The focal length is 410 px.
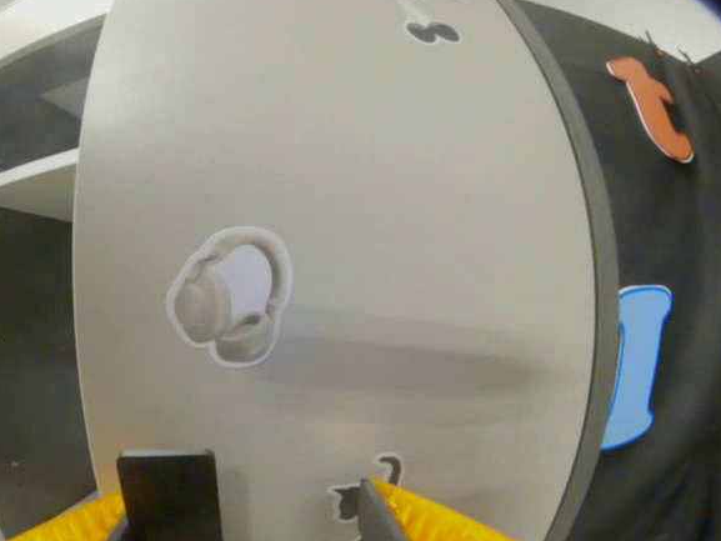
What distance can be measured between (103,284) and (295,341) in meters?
0.083

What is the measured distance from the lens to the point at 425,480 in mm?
160

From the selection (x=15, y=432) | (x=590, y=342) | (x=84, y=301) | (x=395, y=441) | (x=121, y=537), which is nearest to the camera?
(x=121, y=537)

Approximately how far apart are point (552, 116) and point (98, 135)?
23.7cm

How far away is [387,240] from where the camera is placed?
0.165 metres

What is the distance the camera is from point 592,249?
0.196m

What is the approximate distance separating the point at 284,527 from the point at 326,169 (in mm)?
177

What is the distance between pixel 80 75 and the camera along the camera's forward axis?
308 millimetres

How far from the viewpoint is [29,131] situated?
1.045 ft

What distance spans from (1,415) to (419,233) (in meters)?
0.427

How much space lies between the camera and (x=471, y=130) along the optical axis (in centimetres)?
18.3

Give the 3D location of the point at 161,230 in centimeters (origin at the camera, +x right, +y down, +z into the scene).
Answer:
(-7.7, -2.0, 14.4)

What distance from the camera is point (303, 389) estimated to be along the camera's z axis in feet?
0.491

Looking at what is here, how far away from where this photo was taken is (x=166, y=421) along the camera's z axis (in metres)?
0.134

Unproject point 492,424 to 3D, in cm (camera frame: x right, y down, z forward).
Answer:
(6.7, 7.8, 17.0)

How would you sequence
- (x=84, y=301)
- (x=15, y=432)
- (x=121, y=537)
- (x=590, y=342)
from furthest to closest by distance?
(x=15, y=432)
(x=590, y=342)
(x=84, y=301)
(x=121, y=537)

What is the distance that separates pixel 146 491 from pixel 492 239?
0.589ft

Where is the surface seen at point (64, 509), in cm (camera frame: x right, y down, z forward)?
(-35.3, 33.7, 31.1)

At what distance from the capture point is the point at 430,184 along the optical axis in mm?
173

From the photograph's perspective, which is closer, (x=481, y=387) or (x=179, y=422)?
(x=179, y=422)

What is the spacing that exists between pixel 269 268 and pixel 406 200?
0.067 metres

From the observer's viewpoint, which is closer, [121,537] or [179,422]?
[121,537]

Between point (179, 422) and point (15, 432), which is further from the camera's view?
point (15, 432)
